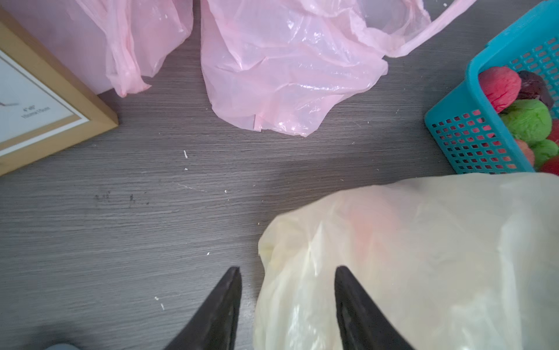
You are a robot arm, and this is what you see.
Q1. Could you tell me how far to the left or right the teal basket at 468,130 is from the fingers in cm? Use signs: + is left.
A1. -24.9

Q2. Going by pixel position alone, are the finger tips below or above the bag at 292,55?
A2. below

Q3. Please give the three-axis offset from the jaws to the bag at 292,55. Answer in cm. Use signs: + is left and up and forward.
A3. [-0.8, 9.5, 14.1]

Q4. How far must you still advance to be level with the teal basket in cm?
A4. 19.3

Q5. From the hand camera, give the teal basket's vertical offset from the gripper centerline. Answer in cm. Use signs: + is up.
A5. 1.4

